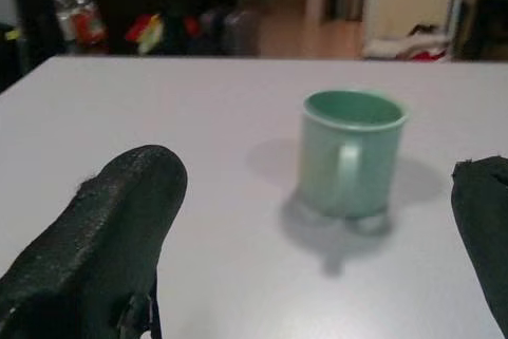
**Question:** How wide is the mug where the fingers would close on it? (in centimetres) Round it. Don't use digits.
**Answer:** Seven centimetres.

**Question:** Depth estimate for the mug, please. (in centimetres) Round it. Don't use digits.
**Answer:** Thirty centimetres.

